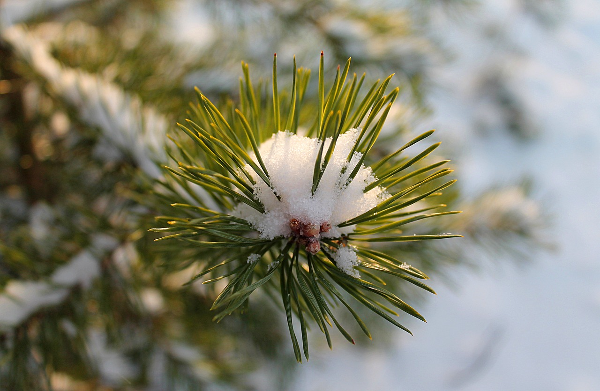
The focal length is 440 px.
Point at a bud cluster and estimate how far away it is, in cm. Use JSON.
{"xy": [309, 234], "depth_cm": 10.8}
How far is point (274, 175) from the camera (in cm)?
10.7
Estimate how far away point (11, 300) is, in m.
0.156
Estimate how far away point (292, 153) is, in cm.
11.0
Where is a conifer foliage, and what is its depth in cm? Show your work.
Pixel: (303, 198)
Endpoints: (178, 143), (432, 291)
Size in pixels = √((432 − 178)² + (291 − 143)²) = 294 px
Real size ≈ 7.5 cm
Distance = focal length × real size ÷ size in pixels = 440 × 7.5 ÷ 294 = 11.2 cm
